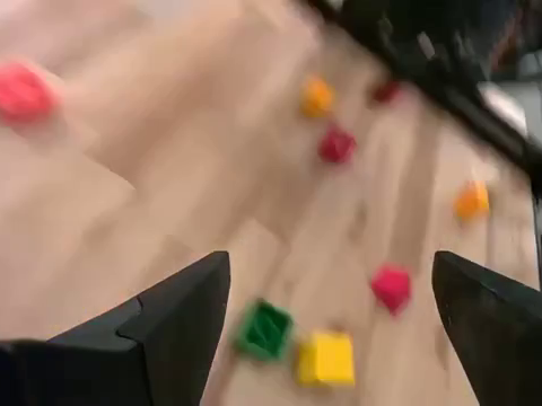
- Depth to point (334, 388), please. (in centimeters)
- 26.8 centimeters
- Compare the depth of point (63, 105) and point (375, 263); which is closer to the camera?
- point (63, 105)
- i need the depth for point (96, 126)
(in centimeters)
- 29.0 centimeters
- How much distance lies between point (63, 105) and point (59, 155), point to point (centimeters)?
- 4.5 centimeters
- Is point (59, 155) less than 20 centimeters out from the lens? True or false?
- false
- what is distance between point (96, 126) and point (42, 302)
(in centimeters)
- 13.4 centimeters
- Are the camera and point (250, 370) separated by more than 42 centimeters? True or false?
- false
